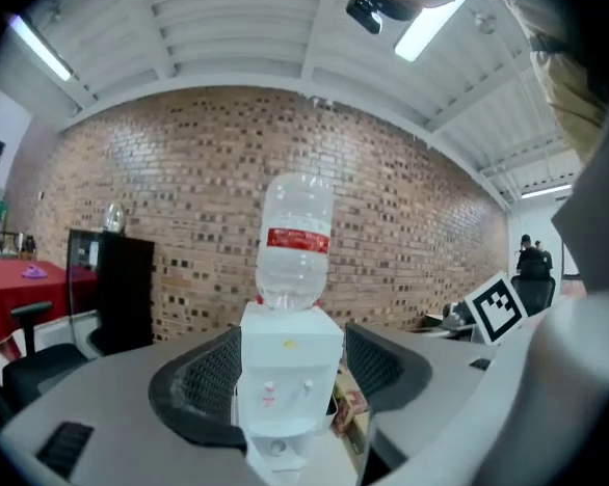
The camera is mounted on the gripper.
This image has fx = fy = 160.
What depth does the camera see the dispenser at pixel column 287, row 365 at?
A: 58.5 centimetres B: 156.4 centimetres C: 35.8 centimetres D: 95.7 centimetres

C

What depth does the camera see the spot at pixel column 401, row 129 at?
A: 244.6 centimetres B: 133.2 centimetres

B

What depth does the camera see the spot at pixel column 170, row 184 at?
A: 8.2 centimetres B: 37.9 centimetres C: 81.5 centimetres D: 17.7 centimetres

C

